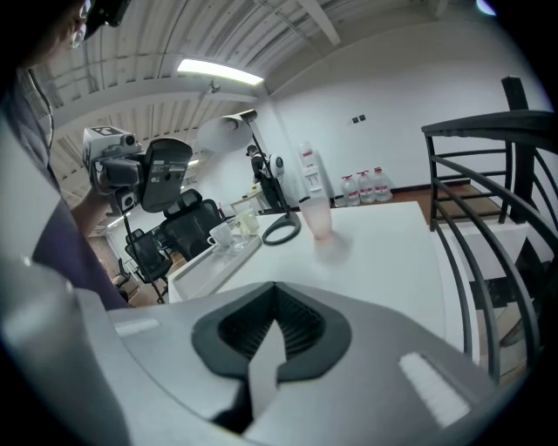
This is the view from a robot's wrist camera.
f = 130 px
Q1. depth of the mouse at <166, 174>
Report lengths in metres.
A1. The camera is 0.132 metres from the mouse at <166, 174>.

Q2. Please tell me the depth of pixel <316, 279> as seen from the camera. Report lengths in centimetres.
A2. The camera is 23.5 centimetres from pixel <316, 279>.

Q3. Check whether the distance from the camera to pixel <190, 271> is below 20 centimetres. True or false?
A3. false

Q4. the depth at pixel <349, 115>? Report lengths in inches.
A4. 65.9 inches or so.

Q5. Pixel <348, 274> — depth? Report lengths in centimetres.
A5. Around 21.2 centimetres.

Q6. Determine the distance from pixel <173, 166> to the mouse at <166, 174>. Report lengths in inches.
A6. That's roughly 0.5 inches.

